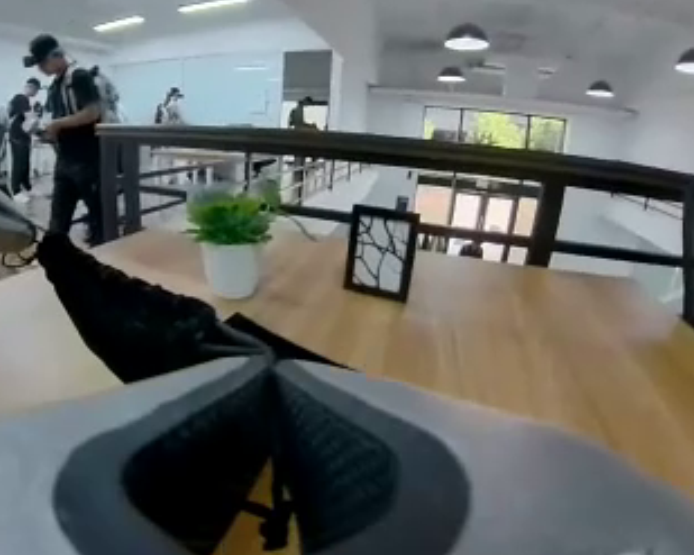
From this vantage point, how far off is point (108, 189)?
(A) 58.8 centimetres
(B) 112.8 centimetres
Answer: (B)
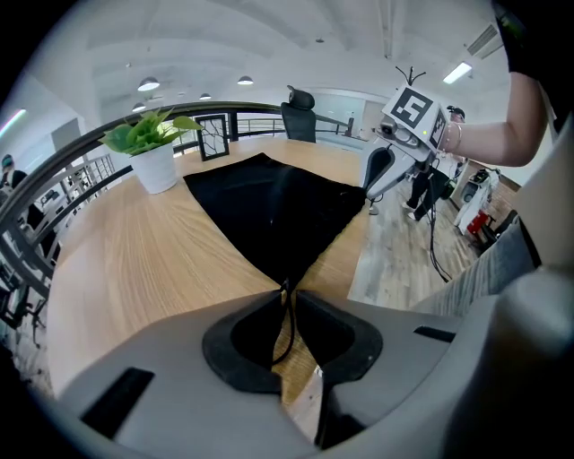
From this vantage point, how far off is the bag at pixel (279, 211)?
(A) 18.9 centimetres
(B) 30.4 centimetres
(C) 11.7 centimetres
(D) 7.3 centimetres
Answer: (A)
